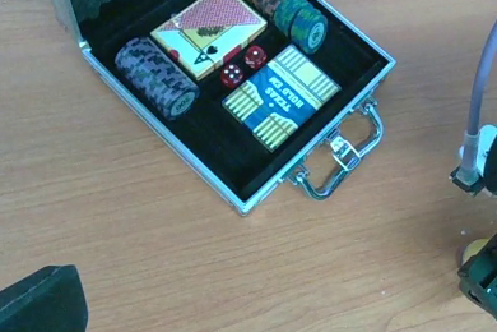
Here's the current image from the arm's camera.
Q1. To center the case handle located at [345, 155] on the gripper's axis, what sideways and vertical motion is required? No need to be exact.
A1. right 3cm and down 15cm

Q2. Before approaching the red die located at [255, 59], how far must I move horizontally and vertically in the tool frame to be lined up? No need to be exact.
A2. left 5cm and down 8cm

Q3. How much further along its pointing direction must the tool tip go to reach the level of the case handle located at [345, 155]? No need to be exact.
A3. ~32cm

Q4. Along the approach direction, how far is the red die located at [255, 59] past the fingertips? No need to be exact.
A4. ~38cm

